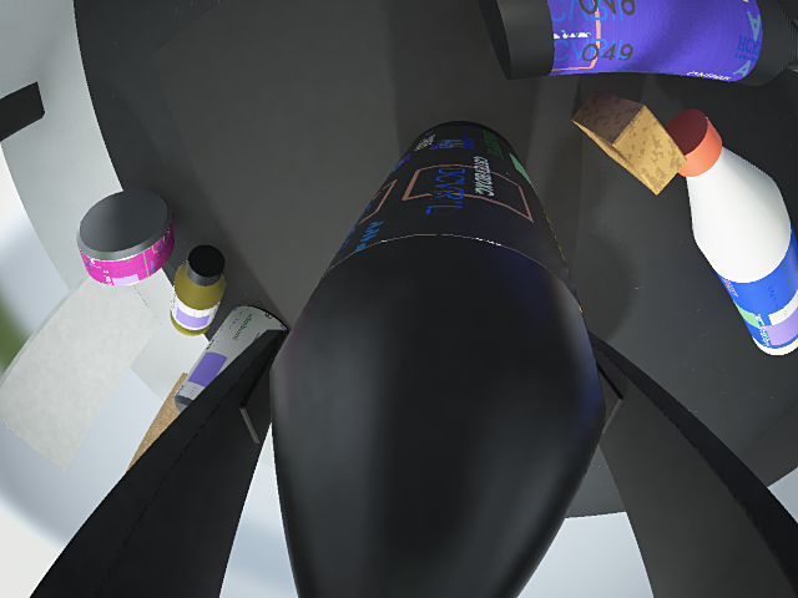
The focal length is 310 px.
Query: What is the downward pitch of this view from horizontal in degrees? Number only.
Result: 47
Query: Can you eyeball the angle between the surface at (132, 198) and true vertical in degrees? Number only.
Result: 0
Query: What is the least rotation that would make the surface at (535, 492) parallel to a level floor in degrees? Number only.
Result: 64
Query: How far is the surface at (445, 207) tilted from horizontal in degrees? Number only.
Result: 90
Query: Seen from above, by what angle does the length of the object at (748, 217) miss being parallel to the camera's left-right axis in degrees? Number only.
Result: 25
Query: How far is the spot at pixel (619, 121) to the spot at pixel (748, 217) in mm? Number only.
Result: 81
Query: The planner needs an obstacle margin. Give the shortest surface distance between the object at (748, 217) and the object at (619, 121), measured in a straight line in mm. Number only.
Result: 5
